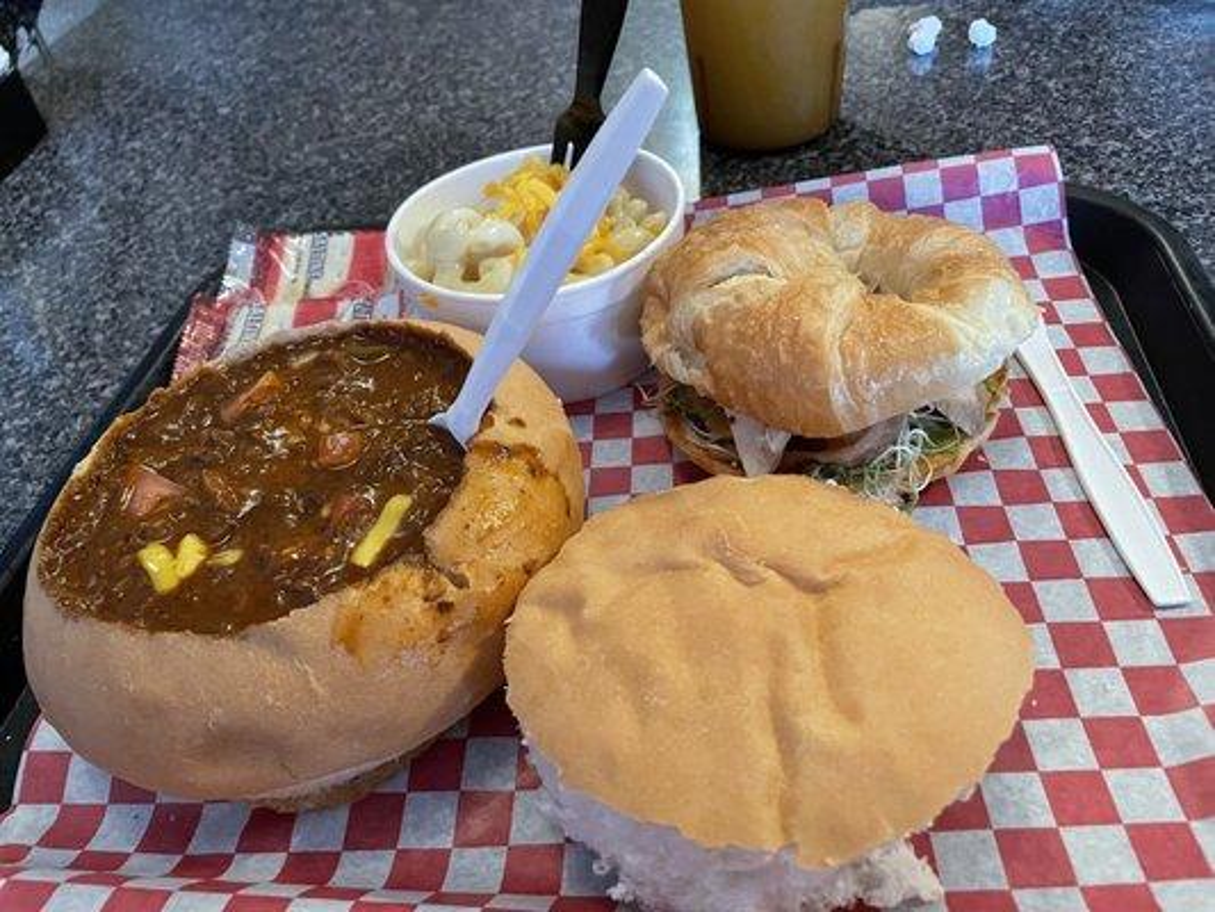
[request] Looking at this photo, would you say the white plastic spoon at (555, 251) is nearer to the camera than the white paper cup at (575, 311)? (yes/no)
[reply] Yes.
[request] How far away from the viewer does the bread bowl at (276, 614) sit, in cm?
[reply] 44.2 centimetres.
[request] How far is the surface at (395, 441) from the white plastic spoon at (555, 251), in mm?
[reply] 71 millimetres.
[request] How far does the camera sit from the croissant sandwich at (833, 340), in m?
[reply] 0.496 metres.
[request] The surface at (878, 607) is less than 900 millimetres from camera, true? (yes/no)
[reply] Yes.
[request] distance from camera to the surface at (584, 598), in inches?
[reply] 17.6 inches.
